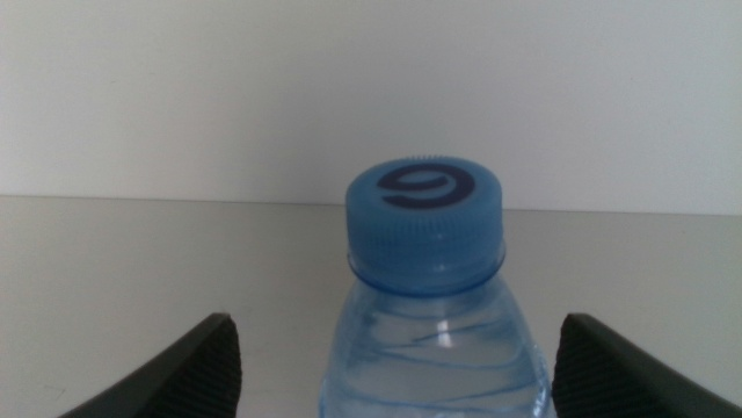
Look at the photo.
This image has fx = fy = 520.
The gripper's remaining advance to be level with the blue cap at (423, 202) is 11 inches.
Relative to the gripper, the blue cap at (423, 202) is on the right.
